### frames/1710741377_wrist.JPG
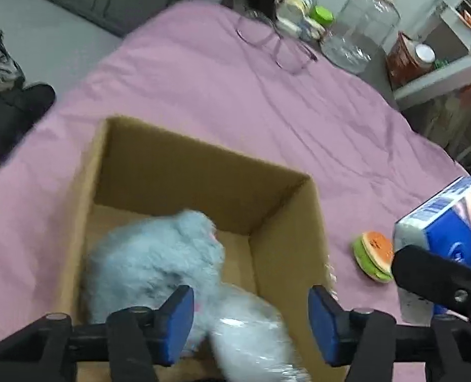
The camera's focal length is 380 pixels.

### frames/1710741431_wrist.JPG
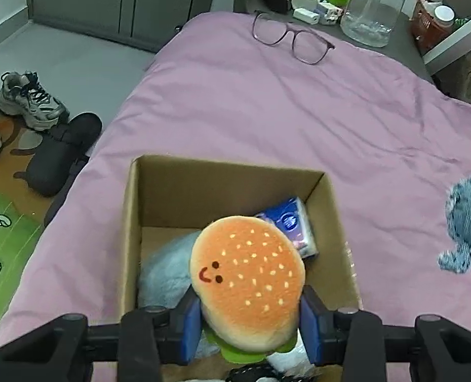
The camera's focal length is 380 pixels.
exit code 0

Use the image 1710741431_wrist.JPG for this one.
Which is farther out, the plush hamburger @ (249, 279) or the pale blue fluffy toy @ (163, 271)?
the pale blue fluffy toy

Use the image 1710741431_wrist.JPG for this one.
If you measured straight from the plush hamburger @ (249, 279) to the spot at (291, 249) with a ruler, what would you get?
2.2 cm

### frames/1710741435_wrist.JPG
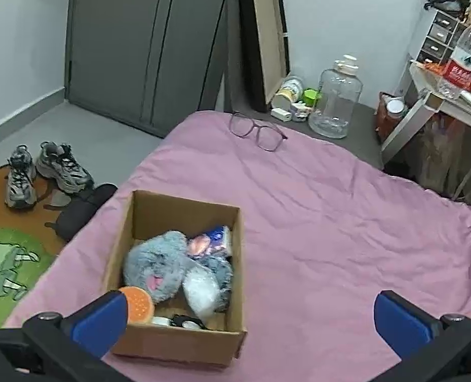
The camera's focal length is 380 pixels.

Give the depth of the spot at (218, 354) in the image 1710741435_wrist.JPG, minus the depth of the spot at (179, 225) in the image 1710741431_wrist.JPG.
5.3 cm

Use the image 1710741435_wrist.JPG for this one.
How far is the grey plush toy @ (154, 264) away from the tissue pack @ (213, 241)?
9.4 cm

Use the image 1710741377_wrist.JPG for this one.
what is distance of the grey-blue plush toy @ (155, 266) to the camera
20.7 cm

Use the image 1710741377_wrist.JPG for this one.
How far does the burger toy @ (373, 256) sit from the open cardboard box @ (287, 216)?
13.3 cm

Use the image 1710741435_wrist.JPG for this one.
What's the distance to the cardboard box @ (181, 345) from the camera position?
38.2 cm

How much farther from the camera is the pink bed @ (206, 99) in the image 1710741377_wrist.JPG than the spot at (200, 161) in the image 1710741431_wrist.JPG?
14.6 cm

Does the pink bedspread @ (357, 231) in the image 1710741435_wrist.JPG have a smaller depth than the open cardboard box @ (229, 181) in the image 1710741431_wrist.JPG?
no

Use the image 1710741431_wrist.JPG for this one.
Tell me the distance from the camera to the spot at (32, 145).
93.5 cm

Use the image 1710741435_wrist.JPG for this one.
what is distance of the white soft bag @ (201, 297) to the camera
44.4 cm

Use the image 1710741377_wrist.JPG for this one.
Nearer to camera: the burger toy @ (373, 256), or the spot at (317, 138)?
the burger toy @ (373, 256)

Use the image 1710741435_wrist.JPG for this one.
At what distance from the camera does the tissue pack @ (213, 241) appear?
51.8 cm

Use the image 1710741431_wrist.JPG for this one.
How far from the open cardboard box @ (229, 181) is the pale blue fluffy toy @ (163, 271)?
9.2 cm

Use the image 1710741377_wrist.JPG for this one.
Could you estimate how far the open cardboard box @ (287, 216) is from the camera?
29.2 cm

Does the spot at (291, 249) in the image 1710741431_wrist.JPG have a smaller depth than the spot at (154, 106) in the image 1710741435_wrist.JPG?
yes

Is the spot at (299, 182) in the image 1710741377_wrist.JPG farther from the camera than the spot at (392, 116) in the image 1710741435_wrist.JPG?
no

